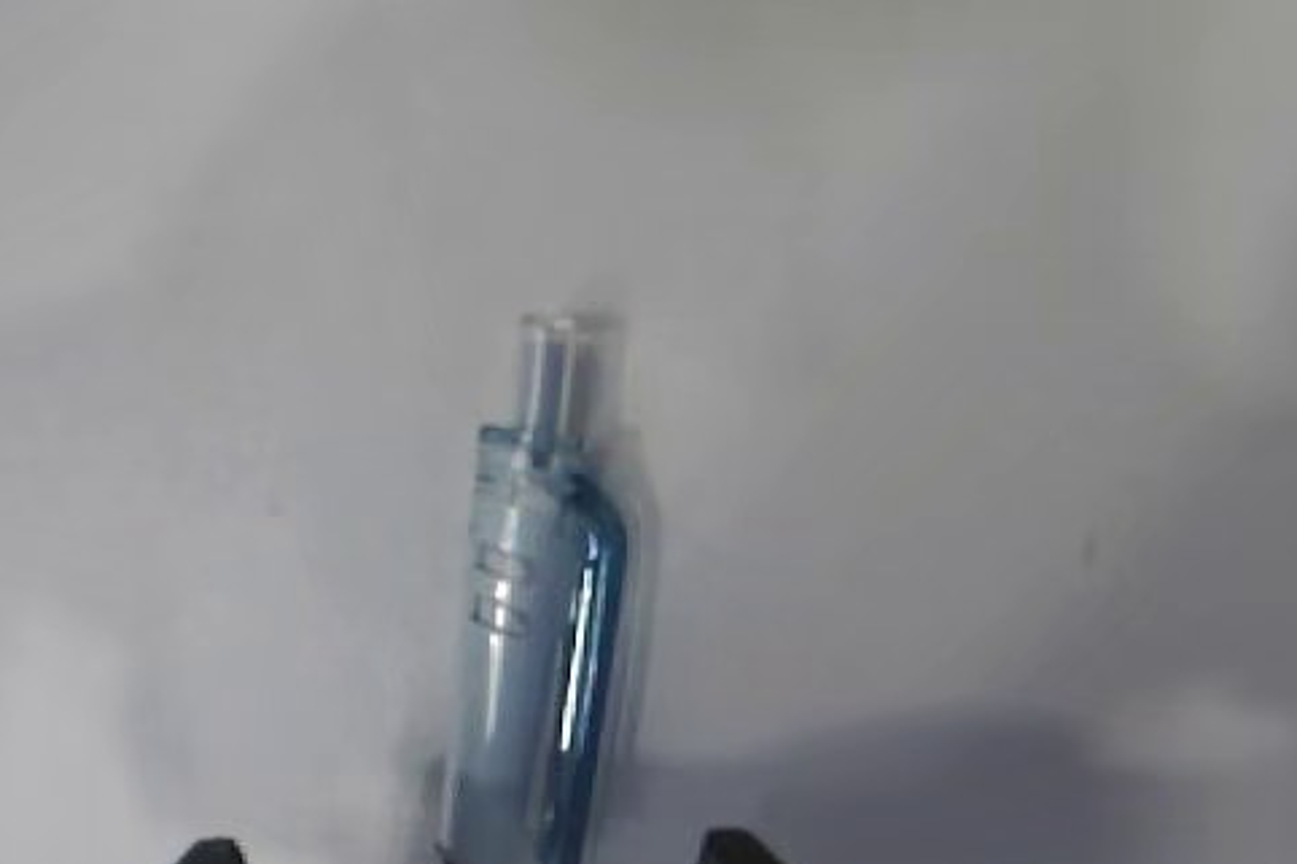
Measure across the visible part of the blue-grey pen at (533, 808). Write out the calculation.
Actual size ≈ 1.5 cm
Endpoints: (444, 799), (594, 815)
Apparent size = √((594 - 444)² + (815 - 799)²) = 151 px
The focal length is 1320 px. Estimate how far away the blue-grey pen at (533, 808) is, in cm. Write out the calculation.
Distance = focal length × actual size / apparent size = 1320 × 1.5 / 151 = 13.1 cm
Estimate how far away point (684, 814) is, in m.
0.137
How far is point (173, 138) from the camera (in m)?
0.137
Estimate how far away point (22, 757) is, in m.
0.146
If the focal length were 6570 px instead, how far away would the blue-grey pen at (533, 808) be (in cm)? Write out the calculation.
Distance = focal length × actual size / apparent size = 6570 × 1.5 / 151 = 65.3 cm
